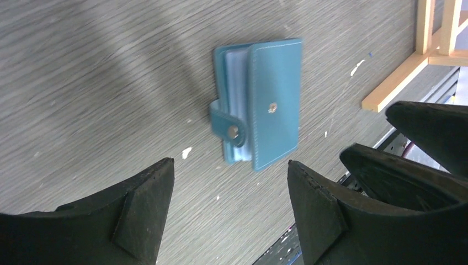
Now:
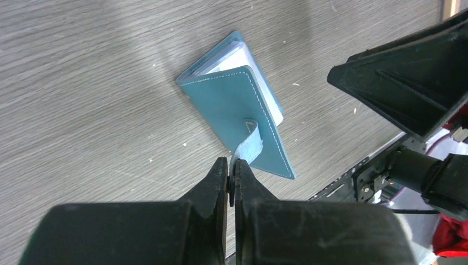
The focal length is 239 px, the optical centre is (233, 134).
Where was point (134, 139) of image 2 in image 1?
hidden
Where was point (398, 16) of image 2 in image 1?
[367, 20]
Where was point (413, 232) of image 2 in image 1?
hidden
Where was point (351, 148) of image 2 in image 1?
[325, 172]
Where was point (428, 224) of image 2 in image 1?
hidden
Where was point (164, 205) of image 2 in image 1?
on the gripper
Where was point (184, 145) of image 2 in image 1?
hidden
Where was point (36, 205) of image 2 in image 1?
out of view
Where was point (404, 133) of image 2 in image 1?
[382, 141]
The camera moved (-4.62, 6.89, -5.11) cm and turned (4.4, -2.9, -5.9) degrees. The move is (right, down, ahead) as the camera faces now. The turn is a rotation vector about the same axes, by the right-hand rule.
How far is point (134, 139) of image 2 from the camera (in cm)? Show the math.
Same point in image 1: hidden, so can't triangulate
Estimated depth ≈ 20.9 cm
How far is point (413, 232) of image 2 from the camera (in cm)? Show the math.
Same point in image 1: hidden, so can't triangulate
Estimated depth ≈ 58.8 cm
